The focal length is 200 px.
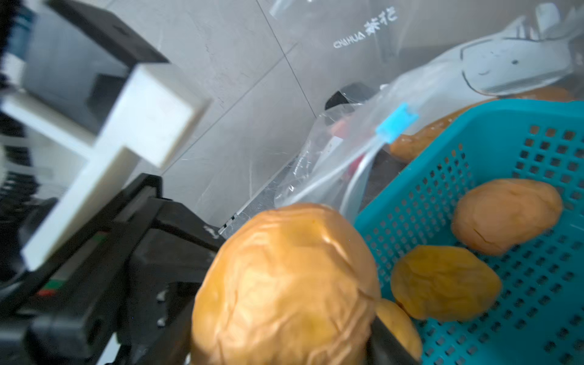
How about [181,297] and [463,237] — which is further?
[463,237]

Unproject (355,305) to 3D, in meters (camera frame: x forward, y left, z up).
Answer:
(0.064, -0.023, -0.036)

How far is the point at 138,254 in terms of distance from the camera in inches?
3.75

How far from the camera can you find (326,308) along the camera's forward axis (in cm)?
6.2

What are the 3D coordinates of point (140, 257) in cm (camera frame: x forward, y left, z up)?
(9.5, 6.5, -3.2)

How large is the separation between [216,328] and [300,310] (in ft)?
0.09

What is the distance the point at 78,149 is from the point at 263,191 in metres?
0.46

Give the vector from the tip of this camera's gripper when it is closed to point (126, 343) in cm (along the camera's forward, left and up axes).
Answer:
(0.6, 7.7, -2.3)

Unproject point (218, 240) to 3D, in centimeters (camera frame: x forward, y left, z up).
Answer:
(12.2, 3.7, -3.2)

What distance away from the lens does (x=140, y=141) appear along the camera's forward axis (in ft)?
0.23

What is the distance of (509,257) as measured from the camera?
0.695 ft

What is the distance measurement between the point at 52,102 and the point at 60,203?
3.1 cm

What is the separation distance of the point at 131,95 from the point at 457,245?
320mm

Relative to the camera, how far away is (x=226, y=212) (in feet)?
1.98

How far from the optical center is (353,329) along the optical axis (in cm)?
6.2

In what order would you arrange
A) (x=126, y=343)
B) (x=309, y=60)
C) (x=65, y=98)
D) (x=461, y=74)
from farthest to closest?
(x=309, y=60)
(x=461, y=74)
(x=126, y=343)
(x=65, y=98)

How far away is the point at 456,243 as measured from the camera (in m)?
0.24

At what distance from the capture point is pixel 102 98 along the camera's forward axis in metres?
0.06

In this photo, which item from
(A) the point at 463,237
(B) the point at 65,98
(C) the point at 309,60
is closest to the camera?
(B) the point at 65,98

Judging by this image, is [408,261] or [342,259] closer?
[342,259]

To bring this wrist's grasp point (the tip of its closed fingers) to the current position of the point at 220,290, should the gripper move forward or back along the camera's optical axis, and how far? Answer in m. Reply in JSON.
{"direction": "back", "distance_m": 0.028}

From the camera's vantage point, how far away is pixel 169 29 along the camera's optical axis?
39.8cm

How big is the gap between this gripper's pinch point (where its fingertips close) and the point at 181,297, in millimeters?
59

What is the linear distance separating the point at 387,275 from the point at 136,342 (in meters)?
0.25

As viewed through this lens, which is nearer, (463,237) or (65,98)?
(65,98)

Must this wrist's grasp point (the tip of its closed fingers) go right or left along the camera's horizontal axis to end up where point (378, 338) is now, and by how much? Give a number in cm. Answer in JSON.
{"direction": "right", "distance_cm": 3.1}

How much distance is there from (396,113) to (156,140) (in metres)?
0.09
